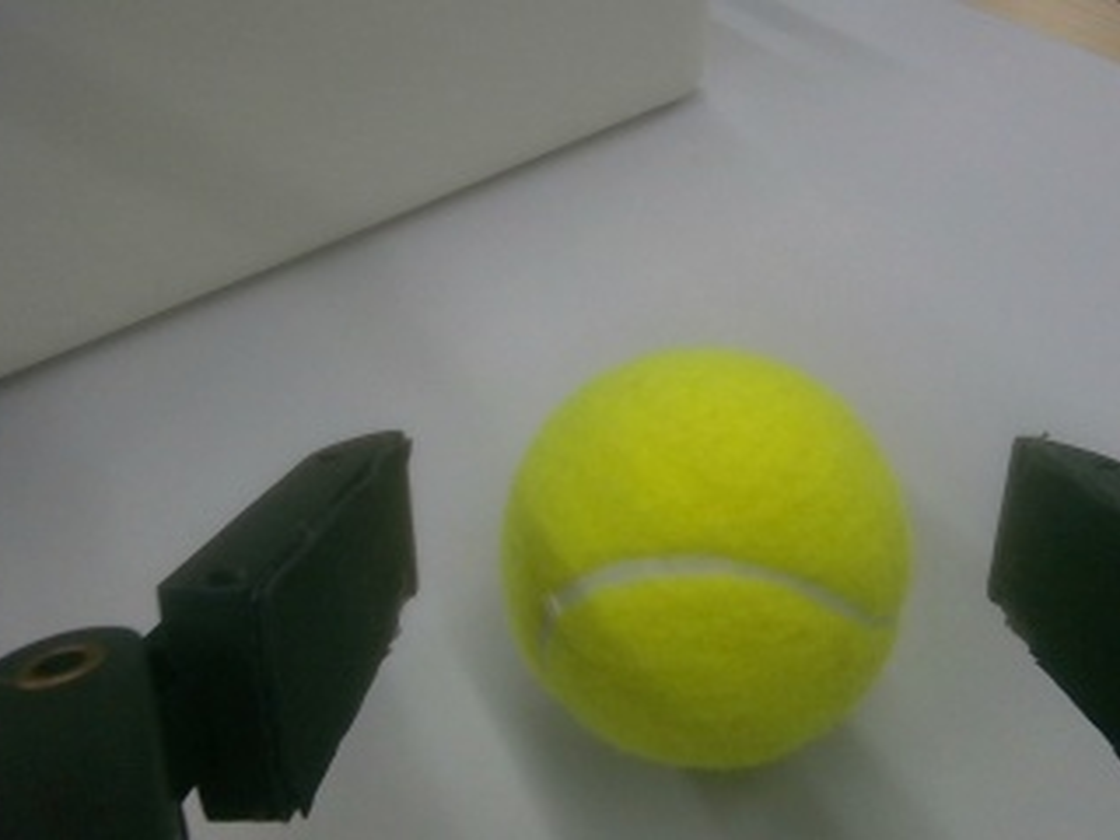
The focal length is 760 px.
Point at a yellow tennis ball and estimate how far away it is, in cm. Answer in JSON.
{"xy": [708, 551], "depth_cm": 9.9}
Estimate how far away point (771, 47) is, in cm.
31.5
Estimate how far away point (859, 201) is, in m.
0.245
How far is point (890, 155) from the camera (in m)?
0.260
